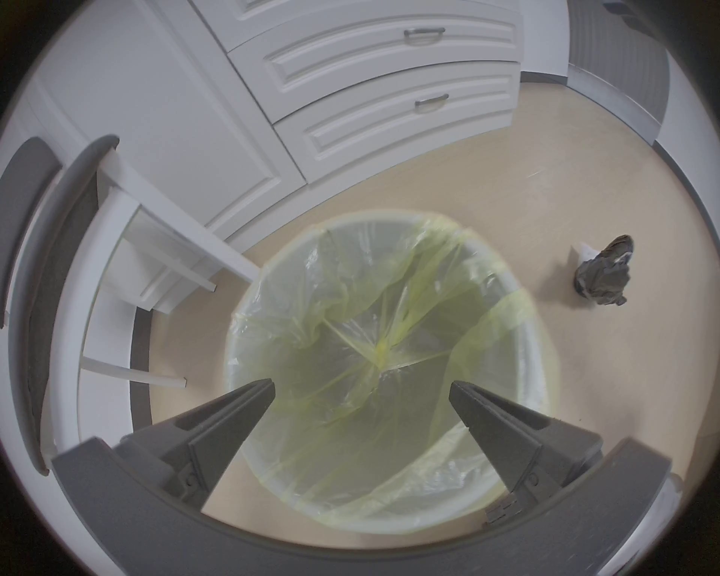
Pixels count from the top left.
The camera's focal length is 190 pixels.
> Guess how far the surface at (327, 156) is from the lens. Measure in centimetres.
43.3
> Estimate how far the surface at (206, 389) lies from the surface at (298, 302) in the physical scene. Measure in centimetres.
51.9
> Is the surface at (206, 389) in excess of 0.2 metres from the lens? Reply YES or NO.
YES
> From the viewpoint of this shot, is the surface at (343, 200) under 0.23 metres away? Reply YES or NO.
NO
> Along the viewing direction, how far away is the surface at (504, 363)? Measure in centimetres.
10.3
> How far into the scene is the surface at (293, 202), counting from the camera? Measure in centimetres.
51.2
